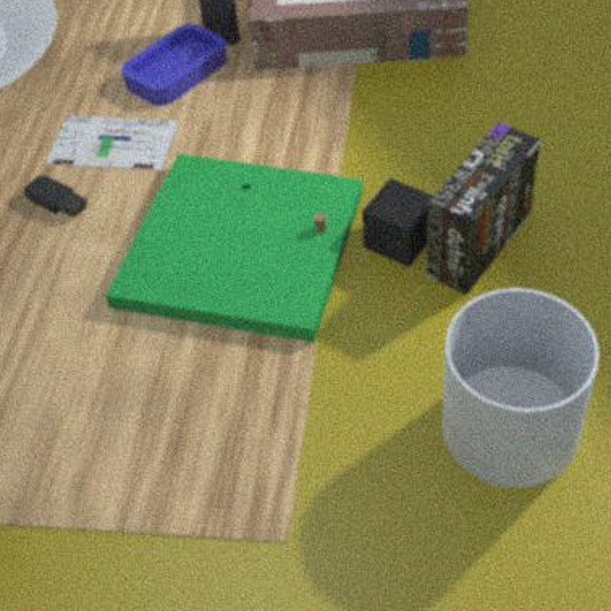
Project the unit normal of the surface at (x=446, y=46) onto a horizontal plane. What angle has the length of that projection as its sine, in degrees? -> 90 degrees
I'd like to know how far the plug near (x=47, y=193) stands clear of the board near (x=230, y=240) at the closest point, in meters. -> 0.048 m
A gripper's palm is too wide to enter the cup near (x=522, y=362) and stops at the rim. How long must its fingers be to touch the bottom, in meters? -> 0.071 m
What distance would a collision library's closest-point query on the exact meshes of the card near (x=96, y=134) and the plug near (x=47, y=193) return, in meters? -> 0.020 m
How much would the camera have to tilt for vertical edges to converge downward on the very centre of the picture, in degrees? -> 39 degrees
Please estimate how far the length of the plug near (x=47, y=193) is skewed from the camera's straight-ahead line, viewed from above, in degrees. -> 50 degrees
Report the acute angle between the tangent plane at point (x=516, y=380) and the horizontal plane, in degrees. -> 0 degrees
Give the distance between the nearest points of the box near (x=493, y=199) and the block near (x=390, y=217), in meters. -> 0.013 m
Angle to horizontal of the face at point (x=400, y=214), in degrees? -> 0 degrees
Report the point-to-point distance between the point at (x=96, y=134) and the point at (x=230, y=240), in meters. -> 0.165 m
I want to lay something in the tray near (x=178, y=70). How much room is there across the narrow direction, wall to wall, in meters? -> 0.036 m
